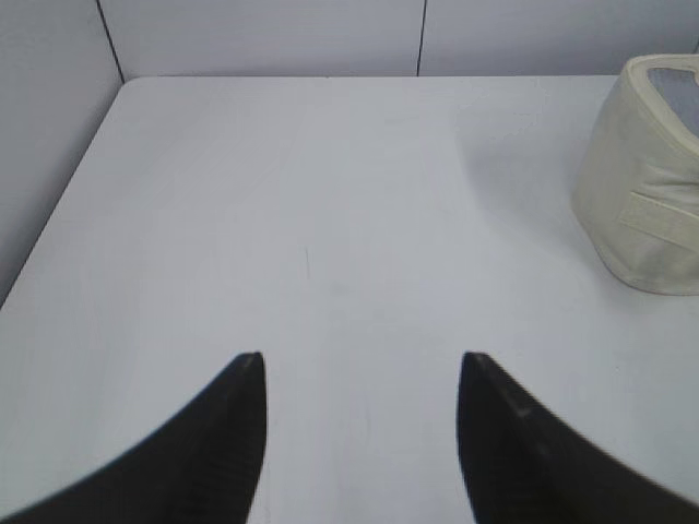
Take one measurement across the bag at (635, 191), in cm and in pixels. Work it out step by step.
Actual size ≈ 18.5 cm
Endpoints: (635, 58), (635, 288)
Apparent size = 288 - 58 = 230 px
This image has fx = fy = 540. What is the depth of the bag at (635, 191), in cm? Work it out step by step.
Distance from the camera = focal length · actual size / apparent size = 540 · 18.5 / 230 = 43.4 cm
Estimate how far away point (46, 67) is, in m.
0.52
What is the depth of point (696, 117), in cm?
38.7
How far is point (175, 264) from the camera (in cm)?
45.8
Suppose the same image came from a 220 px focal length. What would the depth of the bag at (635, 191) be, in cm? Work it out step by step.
Distance from the camera = focal length · actual size / apparent size = 220 · 18.5 / 230 = 17.7 cm
